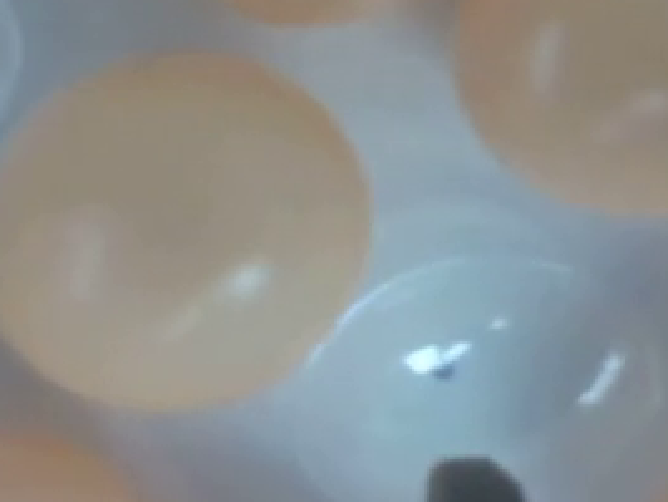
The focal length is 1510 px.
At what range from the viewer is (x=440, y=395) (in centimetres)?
21.0

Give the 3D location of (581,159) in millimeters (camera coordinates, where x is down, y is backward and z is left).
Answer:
(-10, -174, -28)

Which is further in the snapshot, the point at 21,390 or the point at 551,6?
the point at 21,390

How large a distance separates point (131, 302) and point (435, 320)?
0.170ft

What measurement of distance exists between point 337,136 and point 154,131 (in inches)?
0.85

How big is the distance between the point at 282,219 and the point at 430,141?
3.9 centimetres

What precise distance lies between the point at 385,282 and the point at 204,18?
0.043m

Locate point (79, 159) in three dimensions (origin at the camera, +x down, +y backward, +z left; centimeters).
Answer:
(-1.1, -17.4, 2.9)

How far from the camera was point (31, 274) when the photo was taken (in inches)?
6.92

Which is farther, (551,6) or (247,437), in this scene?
(247,437)

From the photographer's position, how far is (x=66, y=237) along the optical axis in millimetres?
173

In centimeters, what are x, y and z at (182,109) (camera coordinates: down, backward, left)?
(-1.6, -17.3, 1.7)

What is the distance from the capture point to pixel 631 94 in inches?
6.66

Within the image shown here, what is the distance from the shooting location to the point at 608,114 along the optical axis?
17.0 centimetres

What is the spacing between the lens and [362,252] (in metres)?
0.182

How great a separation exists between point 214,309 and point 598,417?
0.207 ft

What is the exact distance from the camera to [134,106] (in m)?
0.174

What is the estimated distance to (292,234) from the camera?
0.174 metres

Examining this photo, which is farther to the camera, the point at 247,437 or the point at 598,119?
the point at 247,437

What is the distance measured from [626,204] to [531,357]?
0.038m

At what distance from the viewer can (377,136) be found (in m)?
0.205
